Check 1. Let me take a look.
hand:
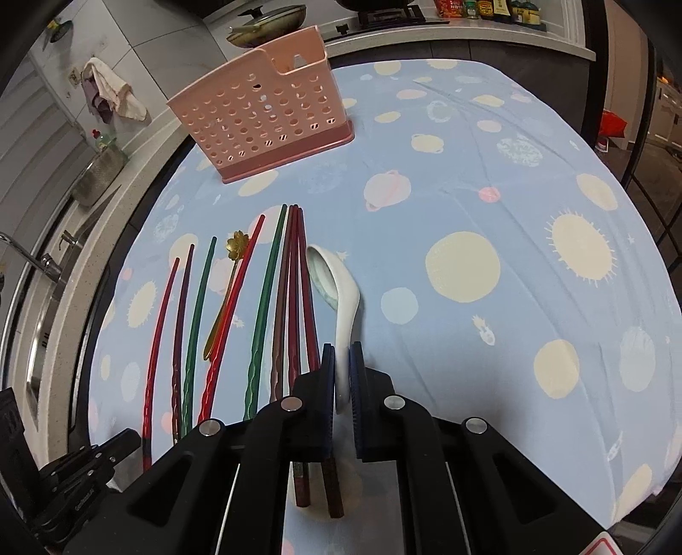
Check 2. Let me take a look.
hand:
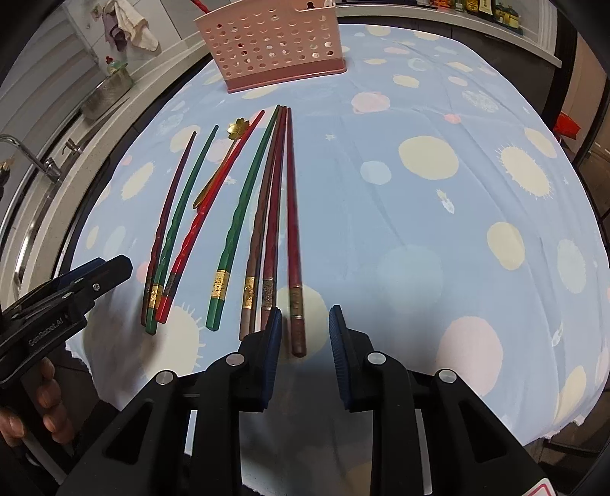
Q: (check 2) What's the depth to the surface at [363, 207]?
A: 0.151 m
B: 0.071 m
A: A
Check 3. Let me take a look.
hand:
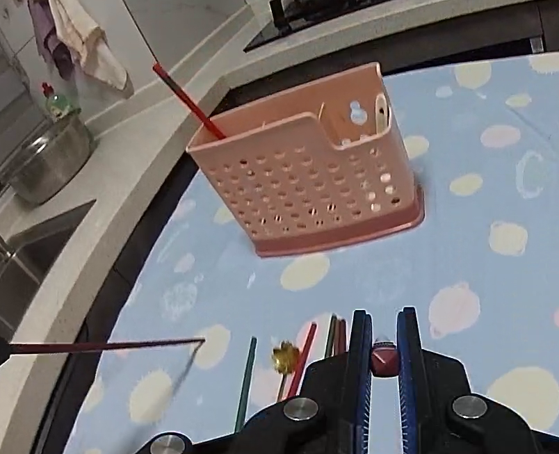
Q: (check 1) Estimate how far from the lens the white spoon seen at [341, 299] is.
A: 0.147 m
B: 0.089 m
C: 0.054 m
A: A
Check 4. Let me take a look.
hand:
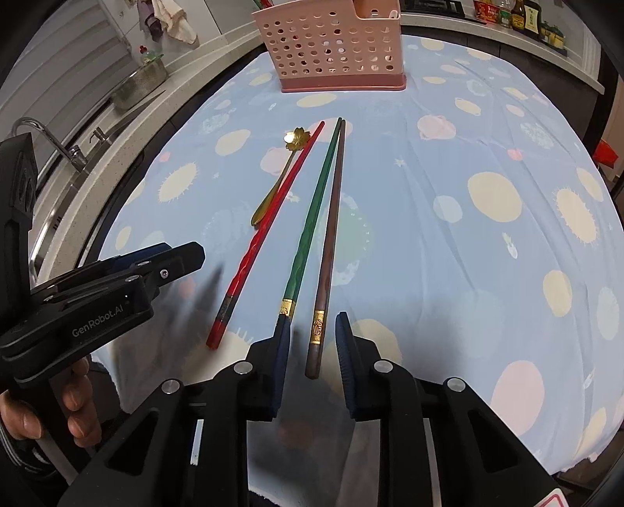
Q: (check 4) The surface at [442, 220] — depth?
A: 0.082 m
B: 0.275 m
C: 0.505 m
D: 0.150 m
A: D
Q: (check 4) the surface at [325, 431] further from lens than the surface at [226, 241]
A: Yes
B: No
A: B
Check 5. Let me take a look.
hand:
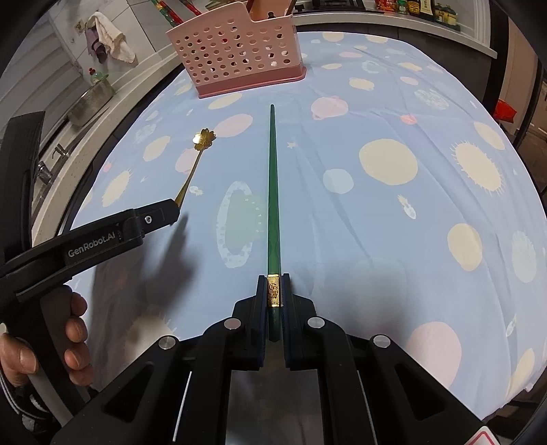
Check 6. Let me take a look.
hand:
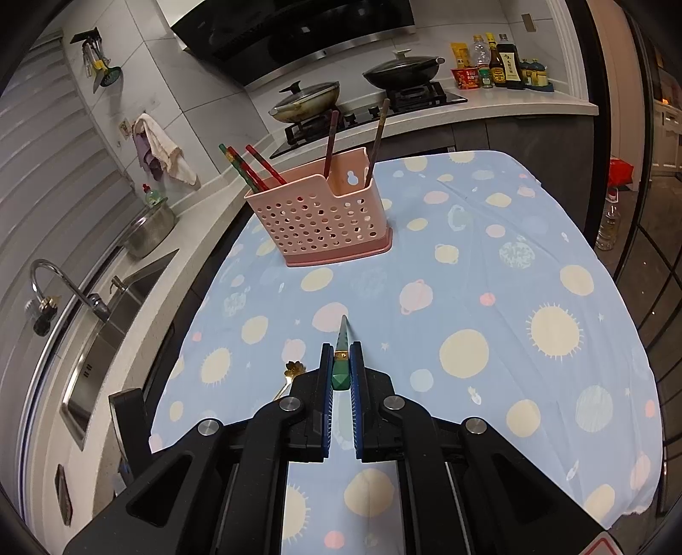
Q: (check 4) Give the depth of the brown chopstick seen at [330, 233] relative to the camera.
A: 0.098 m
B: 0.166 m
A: B
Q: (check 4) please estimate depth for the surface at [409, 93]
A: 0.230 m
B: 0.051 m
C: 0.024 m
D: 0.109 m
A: A
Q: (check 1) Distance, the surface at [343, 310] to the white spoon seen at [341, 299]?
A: 0.007 m.
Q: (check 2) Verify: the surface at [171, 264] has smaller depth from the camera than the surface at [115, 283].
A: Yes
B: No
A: B
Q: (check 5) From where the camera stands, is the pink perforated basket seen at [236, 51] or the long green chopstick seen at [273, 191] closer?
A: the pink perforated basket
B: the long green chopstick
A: B
